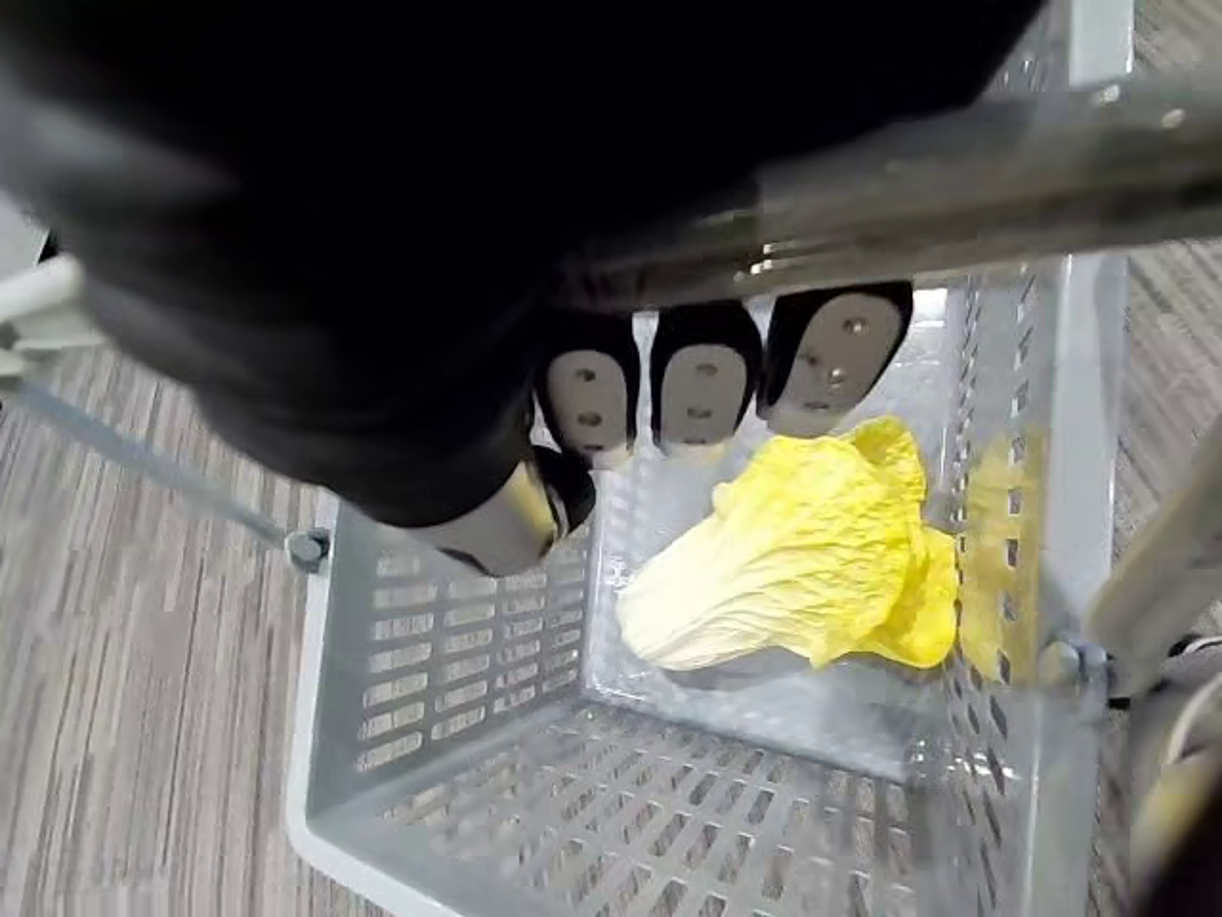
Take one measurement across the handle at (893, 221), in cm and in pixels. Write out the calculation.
Actual size: about 1.4 cm
Edges: (882, 132), (900, 278)
Apparent size = sqrt((900 - 882)^2 + (278 - 132)^2) = 147 px
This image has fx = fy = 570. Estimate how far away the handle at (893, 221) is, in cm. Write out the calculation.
Distance from the camera = focal length * actual size / apparent size = 570 * 1.4 / 147 = 5.4 cm
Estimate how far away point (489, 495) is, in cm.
8.3
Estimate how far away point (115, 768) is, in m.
0.707
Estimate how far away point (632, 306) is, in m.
0.073
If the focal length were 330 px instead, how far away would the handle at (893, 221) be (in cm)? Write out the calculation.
Distance from the camera = focal length * actual size / apparent size = 330 * 1.4 / 147 = 3.1 cm
